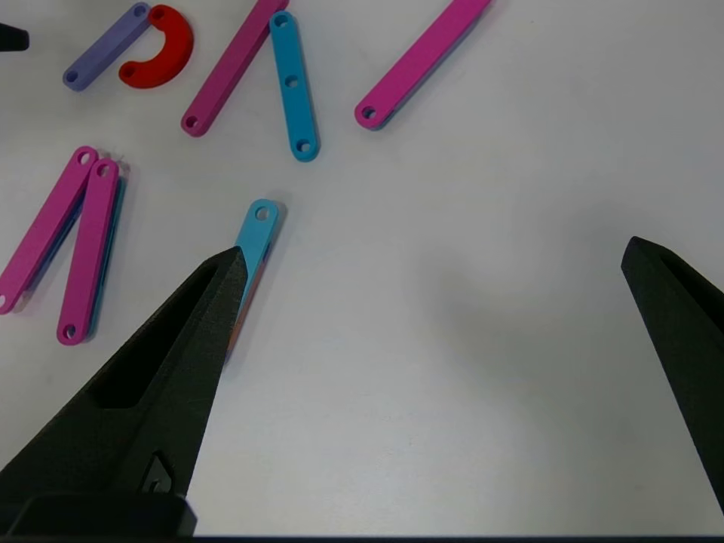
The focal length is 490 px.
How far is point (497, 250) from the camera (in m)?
0.30
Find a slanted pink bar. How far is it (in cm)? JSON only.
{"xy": [103, 178], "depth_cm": 33.6}
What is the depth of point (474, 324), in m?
0.29
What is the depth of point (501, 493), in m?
0.27
